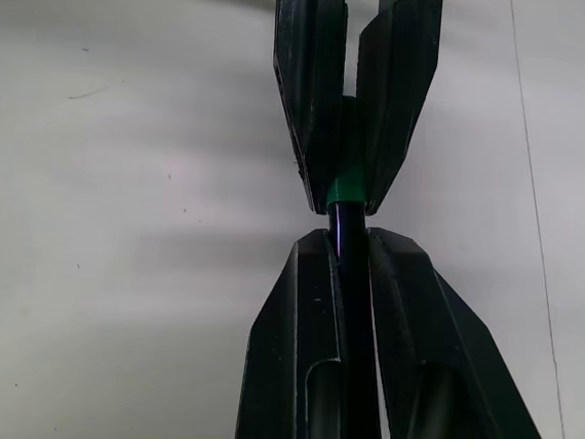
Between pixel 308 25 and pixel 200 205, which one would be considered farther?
pixel 200 205

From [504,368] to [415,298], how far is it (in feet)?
0.054

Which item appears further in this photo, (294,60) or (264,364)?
(294,60)

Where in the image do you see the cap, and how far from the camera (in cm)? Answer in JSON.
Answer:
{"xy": [349, 189], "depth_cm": 9.7}

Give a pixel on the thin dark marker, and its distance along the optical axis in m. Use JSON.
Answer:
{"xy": [343, 247], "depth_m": 0.093}

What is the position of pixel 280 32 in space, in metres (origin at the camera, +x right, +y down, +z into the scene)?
(-0.003, -0.043, 0.093)

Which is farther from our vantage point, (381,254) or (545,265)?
(545,265)

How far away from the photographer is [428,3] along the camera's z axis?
0.320 ft

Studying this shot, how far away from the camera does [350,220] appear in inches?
3.75

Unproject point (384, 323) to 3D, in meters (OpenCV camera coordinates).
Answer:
(0.017, 0.019, 0.075)

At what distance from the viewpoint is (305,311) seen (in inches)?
2.65

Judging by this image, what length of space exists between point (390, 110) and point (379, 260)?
3.9 cm

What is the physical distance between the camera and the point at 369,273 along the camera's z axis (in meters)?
0.090

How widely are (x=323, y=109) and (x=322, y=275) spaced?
39 mm

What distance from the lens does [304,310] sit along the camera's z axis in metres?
0.068

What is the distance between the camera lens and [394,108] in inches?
3.91

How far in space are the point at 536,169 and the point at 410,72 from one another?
0.697 ft

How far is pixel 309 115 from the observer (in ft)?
0.300

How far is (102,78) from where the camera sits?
0.172 m
